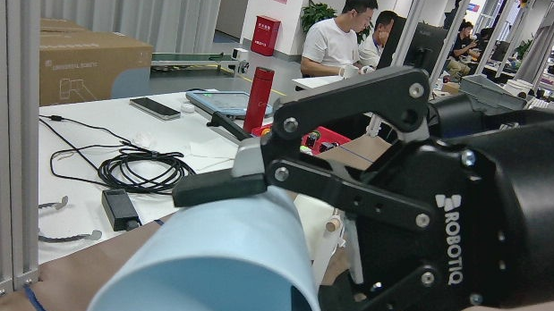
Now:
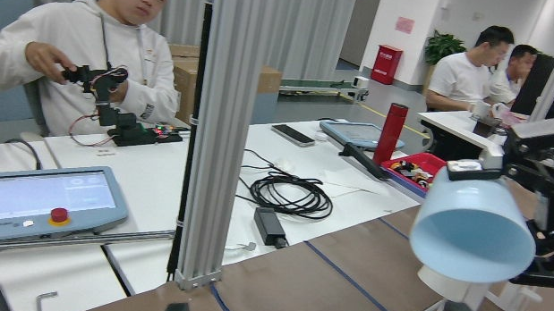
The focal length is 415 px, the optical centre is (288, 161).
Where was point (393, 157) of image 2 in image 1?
[263, 124]
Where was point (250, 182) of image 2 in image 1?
[98, 163]
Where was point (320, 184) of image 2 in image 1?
[182, 157]
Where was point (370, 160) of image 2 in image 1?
[240, 128]
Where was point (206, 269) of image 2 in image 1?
[15, 270]
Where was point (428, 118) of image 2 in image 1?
[300, 83]
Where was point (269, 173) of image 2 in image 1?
[122, 151]
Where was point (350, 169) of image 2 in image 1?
[218, 139]
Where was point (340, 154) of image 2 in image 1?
[208, 124]
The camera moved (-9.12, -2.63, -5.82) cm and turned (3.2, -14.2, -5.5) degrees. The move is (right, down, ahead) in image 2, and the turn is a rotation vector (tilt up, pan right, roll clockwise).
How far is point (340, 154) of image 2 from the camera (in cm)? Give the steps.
In image 1: (208, 124)
Lens distortion: small
With the camera's turn undone = (208, 124) rotated by (-3.2, 14.2, 5.5) degrees = (315, 145)
Shift in x = 315 − 340 = -25 px
Pixels from centre = 315 − 288 = 27 px
Depth = (focal length × move right − pixels from centre × move ahead) ÷ shift = (415 × (-9.12) − 27 × (-5.82)) ÷ (-25) = (-3784.8 − (-157.14)) ÷ (-25) = -3627.66 ÷ (-25) = 145.1 cm
